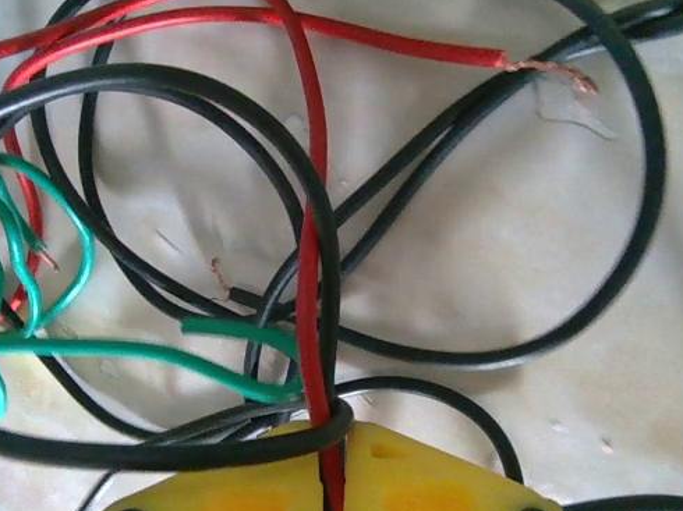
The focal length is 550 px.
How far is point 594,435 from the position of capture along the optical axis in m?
0.10

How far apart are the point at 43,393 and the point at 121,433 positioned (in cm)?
2.9

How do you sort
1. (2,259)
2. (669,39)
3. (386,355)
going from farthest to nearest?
(2,259) > (386,355) > (669,39)

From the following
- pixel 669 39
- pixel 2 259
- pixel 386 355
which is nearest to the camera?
pixel 669 39

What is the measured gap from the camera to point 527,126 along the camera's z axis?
0.335ft

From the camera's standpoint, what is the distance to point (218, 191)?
12.5cm

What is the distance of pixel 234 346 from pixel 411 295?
0.146 ft

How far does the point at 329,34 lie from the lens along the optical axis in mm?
110

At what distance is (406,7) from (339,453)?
0.271ft

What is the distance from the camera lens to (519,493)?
0.07 metres

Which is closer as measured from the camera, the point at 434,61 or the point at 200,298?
the point at 434,61

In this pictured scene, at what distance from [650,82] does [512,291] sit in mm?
43

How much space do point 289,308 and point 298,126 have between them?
0.04m

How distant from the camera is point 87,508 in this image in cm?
15.2

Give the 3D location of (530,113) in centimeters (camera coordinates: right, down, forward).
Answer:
(3.5, -2.6, 10.2)

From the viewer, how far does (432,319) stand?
113 millimetres

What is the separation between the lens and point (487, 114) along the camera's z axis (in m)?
0.10

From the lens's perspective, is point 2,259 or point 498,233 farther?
point 2,259

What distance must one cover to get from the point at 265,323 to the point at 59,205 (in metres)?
0.07

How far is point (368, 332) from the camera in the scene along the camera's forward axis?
4.63 inches

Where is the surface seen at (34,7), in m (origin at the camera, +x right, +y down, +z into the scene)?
(-0.079, -0.064, 0.137)

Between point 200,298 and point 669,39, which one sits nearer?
point 669,39

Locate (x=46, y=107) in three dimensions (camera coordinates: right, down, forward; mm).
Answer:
(-77, -39, 139)
